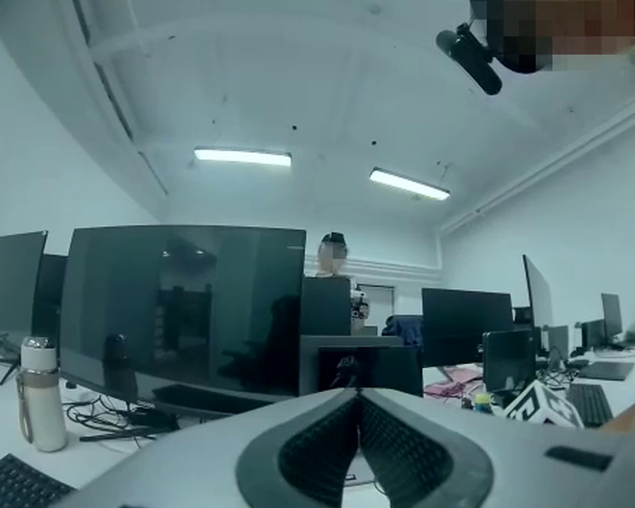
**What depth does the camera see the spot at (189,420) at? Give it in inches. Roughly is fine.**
17 in

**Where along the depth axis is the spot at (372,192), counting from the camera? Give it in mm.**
3633 mm

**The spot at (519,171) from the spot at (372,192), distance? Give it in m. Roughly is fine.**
2.40 m

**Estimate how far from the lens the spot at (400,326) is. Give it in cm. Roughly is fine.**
193 cm

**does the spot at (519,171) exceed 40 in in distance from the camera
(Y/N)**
Y

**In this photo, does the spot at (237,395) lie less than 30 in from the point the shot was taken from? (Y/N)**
Y

